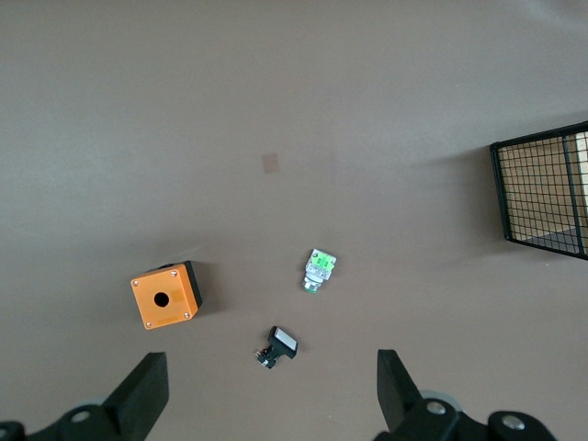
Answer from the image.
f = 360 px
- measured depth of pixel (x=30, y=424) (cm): 59
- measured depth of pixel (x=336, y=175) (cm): 56
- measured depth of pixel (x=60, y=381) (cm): 58
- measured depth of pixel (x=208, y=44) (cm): 53
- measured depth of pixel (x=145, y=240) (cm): 56
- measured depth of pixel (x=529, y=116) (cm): 55
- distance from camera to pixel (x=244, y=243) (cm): 56
